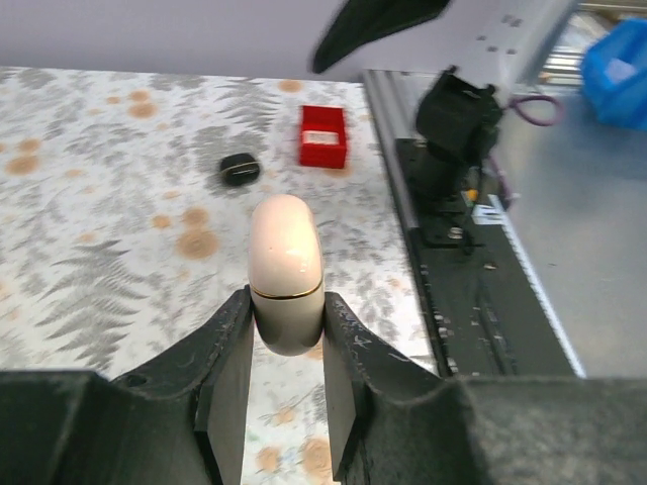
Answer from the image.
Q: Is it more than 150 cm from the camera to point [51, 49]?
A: no
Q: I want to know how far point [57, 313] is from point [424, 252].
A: Roughly 38.7 cm in a straight line.
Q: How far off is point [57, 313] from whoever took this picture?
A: 39.5 cm from the camera.
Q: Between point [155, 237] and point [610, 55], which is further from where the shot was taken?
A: Point [610, 55] is the farther one.
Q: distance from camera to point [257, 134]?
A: Depth: 61.9 cm.
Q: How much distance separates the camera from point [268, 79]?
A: Around 72.3 cm.
